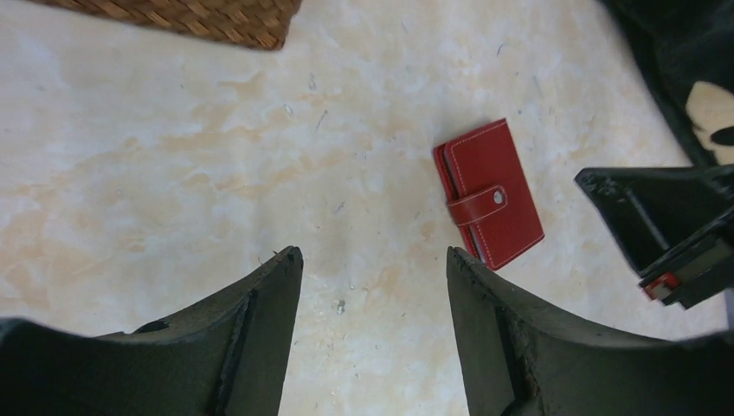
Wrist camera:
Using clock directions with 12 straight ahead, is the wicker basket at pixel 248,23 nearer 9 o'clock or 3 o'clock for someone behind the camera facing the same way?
9 o'clock

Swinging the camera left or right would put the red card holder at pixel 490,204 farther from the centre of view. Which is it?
left

